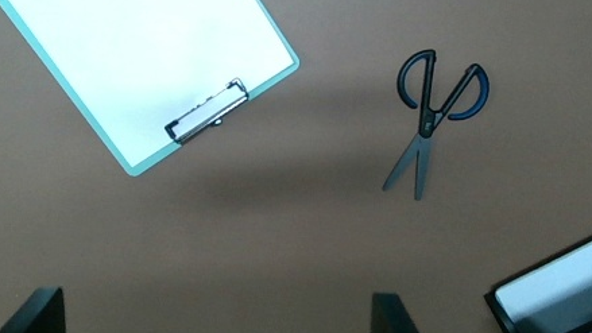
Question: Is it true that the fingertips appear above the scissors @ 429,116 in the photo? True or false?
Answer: False

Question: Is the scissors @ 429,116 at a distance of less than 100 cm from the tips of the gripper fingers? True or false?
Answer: True

